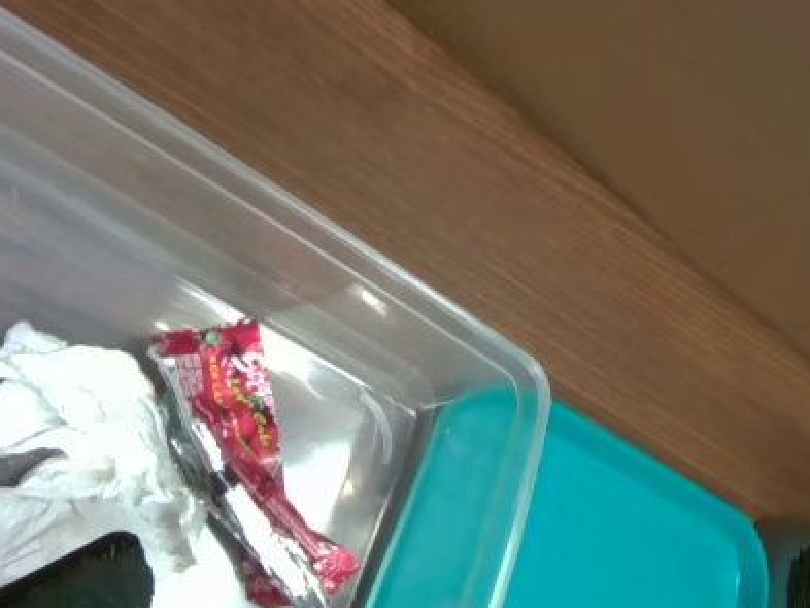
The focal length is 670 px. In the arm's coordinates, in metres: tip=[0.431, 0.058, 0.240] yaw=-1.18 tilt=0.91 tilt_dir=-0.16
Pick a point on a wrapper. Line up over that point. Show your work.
Wrapper: at (250, 456)
Spot straight below the gripper: (162, 537)
Offset right in the image ≈ 0.028 m
Offset up in the image ≈ 0.034 m
Image right, in the arm's axes = (cos(yaw), sin(yaw)) = (cos(-1.18), sin(-1.18)) = (0.381, -0.925)
Image up, in the arm's axes = (-sin(yaw), cos(yaw)) = (0.925, 0.381)
Move = offset right × image right + offset up × image up = 0.028 × (0.381, -0.925) + 0.034 × (0.925, 0.381) = (0.042, -0.013) m
New position = tip + move = (0.431, 0.058) + (0.042, -0.013) = (0.473, 0.045) m
Length of the move = √(0.042² + (-0.013)²) = 0.044 m
Lined up to begin with (within 0.02 m)? 0.044 ≥ 0.02, so no
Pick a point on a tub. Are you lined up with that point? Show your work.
Tub: at (637, 559)
Spot straight below the gripper: (162, 537)
Offset right in the image ≈ 0.297 m
Offset up in the image ≈ -0.013 m
Image right, in the arm's axes = (cos(yaw), sin(yaw)) = (cos(-1.18), sin(-1.18)) = (0.381, -0.925)
Image up, in the arm's axes = (-sin(yaw), cos(yaw)) = (0.925, 0.381)
Move = offset right × image right + offset up × image up = 0.297 × (0.381, -0.925) + (-0.013) × (0.925, 0.381) = (0.101, -0.280) m
New position = tip + move = (0.431, 0.058) + (0.101, -0.280) = (0.532, -0.222) m
Length of the move = √(0.101² + (-0.280)²) = 0.298 m
Lined up (within 0.02 m)? 0.298 ≥ 0.02, so no
